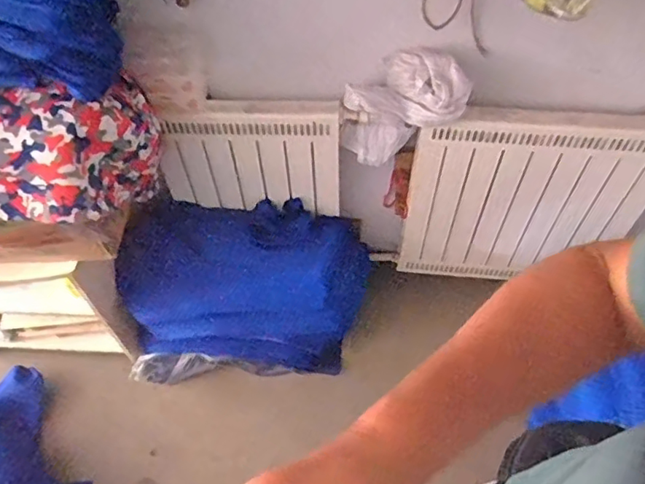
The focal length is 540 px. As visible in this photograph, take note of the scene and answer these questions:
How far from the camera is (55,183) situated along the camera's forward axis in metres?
0.909

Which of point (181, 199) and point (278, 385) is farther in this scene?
point (278, 385)

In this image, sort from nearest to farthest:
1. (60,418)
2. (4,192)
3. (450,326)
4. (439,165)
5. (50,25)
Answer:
1. (50,25)
2. (4,192)
3. (439,165)
4. (60,418)
5. (450,326)

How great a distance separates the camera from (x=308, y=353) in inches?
60.93

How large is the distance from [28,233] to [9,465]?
62.8 centimetres

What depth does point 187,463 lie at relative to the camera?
1440mm

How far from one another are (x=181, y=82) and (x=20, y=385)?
0.901 meters

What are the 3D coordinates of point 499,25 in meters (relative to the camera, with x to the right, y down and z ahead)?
(0.347, -0.424, 1.039)

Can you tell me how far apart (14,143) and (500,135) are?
0.932m

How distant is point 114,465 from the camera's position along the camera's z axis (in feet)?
4.565

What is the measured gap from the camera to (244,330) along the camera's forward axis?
59.18 inches

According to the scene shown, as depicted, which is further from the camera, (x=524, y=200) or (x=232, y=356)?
(x=232, y=356)

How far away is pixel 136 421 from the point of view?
1.451m

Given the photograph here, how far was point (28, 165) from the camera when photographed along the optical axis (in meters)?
0.894

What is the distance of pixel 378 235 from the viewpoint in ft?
5.097

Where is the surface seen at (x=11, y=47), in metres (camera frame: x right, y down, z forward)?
(-0.487, -0.306, 0.832)

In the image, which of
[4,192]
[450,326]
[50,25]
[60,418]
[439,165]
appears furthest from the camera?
[450,326]

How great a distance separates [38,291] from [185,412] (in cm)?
49.9

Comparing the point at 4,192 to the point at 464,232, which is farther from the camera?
the point at 464,232

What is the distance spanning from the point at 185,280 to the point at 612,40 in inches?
44.34

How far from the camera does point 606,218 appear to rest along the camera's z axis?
4.492 feet

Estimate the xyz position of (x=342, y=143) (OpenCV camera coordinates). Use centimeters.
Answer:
(4.6, -23.1, 124.4)

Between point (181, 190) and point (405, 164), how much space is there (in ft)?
1.861
